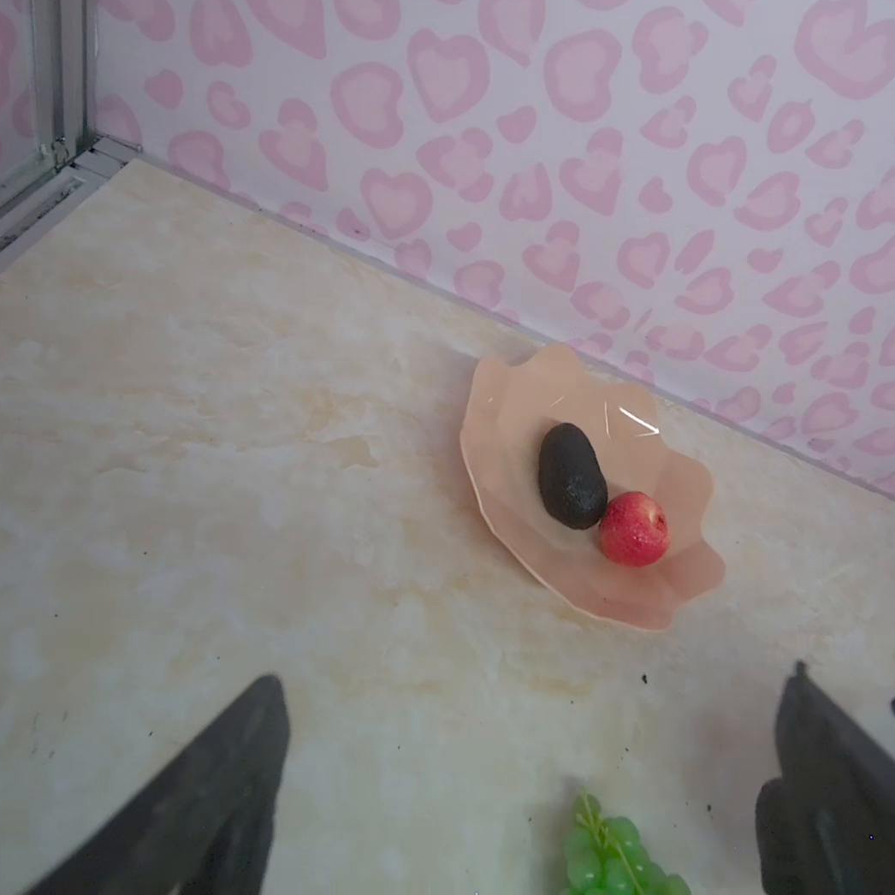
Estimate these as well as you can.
<question>If someone wants to set a spoon beside the apple on the side opposite the gripper, which side, left or right, in the camera's view should they use?</question>
<answer>Right.</answer>
<question>If the camera pans left, does the apple leave the frame later or earlier than whatever is at the centre right now?</question>
<answer>Earlier.</answer>
